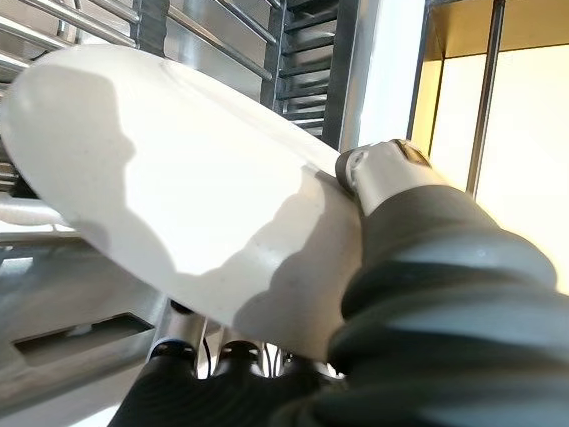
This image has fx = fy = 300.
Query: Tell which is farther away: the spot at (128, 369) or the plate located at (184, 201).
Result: spot at (128, 369)
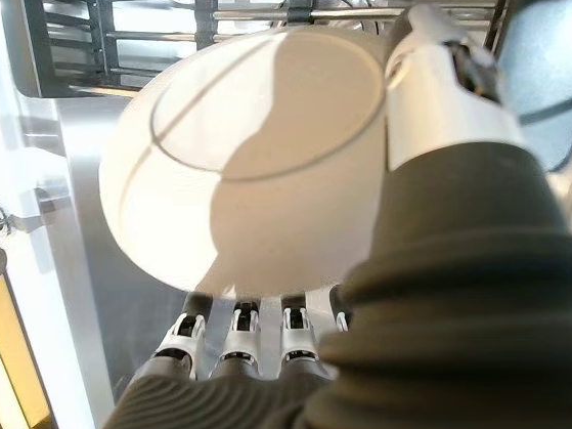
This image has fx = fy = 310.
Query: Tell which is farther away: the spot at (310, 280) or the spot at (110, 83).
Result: spot at (110, 83)
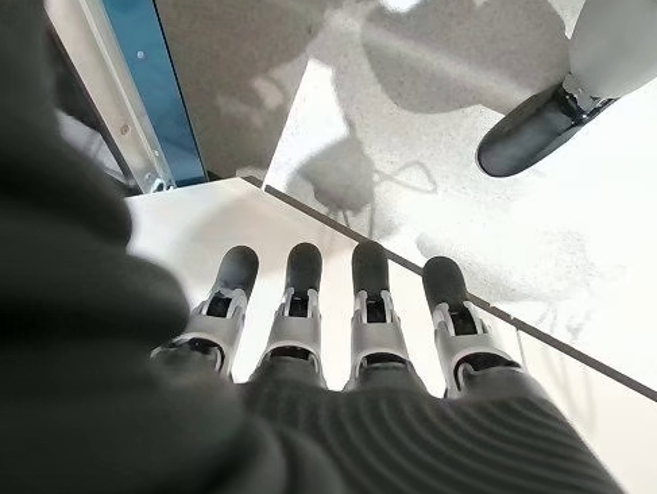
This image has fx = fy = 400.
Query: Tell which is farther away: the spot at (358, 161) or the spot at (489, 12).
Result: spot at (358, 161)
